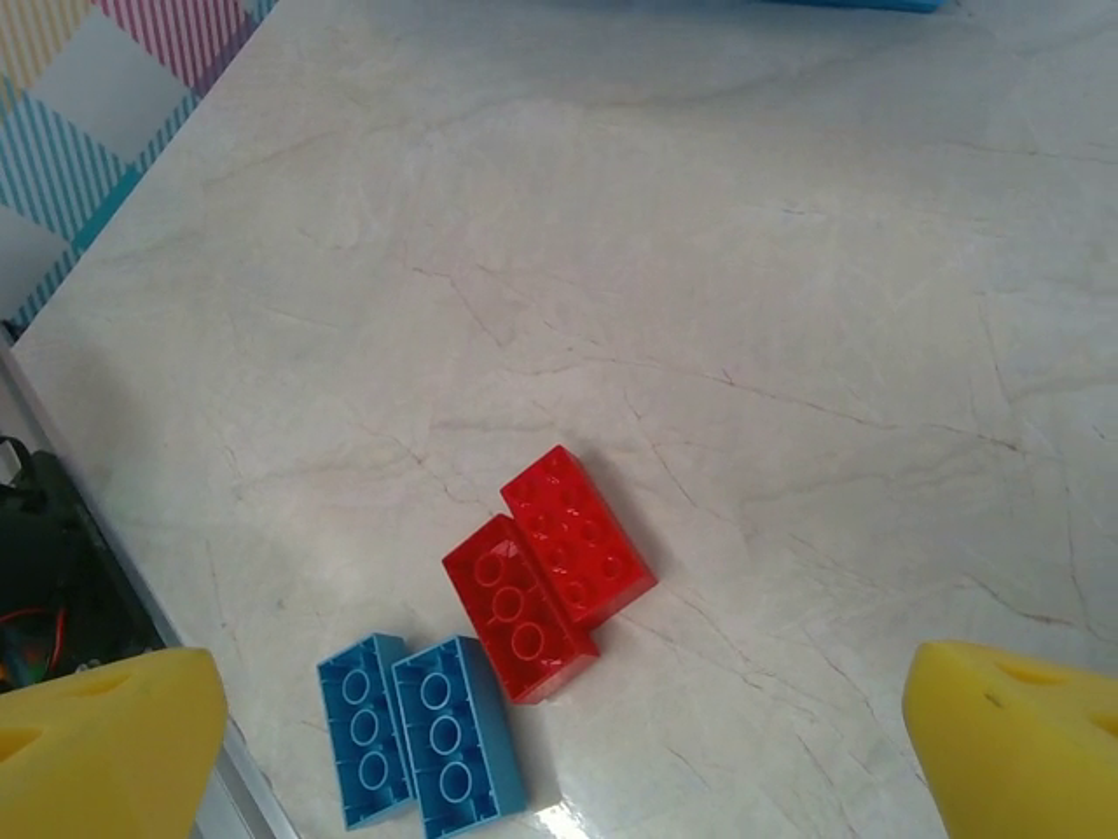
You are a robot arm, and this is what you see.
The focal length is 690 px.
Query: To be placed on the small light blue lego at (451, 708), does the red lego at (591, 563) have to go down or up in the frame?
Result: Down.
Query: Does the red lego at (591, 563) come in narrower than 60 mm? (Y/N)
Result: Y.
